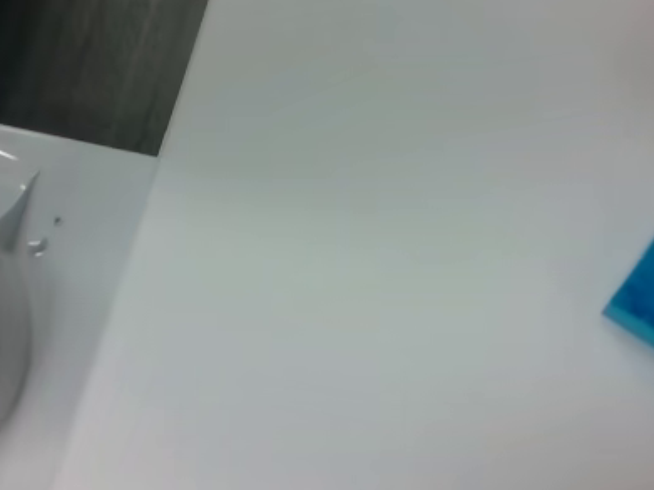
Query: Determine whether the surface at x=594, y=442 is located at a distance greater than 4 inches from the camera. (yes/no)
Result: yes
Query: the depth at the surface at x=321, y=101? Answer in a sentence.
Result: It's 9.7 inches away.
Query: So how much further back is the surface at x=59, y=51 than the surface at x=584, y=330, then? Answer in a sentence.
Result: The surface at x=59, y=51 sits 33.6 inches further back.
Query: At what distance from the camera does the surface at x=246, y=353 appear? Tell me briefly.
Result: Estimated at 9.0 inches.
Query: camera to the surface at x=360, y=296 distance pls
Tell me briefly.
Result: 9.1 inches from the camera.
